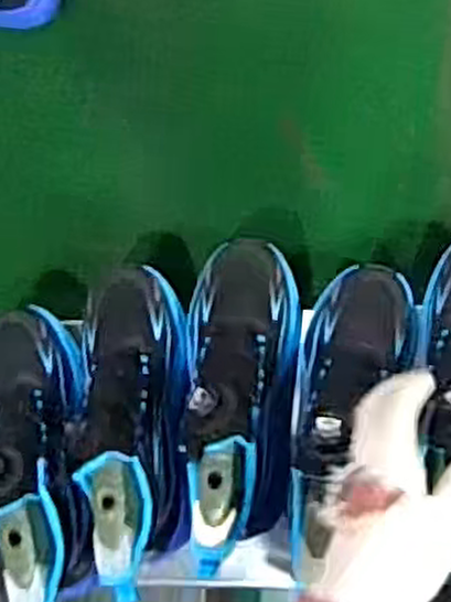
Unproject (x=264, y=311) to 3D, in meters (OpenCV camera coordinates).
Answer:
(0.032, 0.008, 0.693)

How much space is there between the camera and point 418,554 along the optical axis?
0.526m

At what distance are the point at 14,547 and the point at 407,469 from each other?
12.84 inches

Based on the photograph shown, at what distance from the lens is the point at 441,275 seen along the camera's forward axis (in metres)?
0.674

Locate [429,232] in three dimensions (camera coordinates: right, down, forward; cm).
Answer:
(18.7, -6.3, 76.3)

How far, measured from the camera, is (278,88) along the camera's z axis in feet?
2.702

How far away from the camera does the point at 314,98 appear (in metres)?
0.805

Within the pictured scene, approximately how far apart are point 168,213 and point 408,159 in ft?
0.811

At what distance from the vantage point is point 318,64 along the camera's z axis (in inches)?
31.77

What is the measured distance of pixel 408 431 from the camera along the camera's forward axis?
54.6 cm

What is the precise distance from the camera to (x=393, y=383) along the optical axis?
1.883 feet

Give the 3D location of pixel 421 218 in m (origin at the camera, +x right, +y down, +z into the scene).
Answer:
(0.181, -0.076, 0.766)

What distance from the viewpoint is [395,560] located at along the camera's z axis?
52.2 centimetres

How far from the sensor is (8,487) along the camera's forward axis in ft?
2.241
